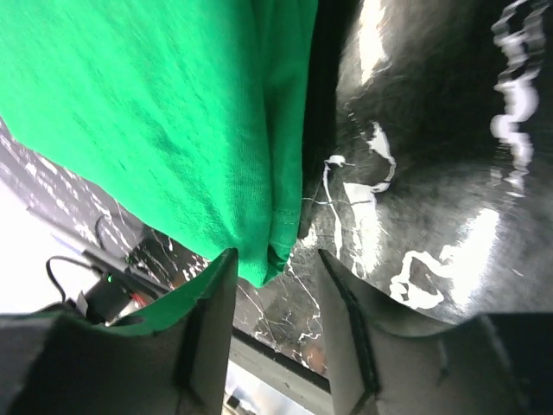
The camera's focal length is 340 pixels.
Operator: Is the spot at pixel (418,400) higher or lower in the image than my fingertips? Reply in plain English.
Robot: The spot at pixel (418,400) is lower in the image.
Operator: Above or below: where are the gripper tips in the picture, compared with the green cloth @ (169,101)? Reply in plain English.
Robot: In the picture, the gripper tips are below the green cloth @ (169,101).
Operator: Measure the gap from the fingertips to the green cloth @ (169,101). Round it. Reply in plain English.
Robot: The gap between the jaw tips and the green cloth @ (169,101) is about 8 cm.
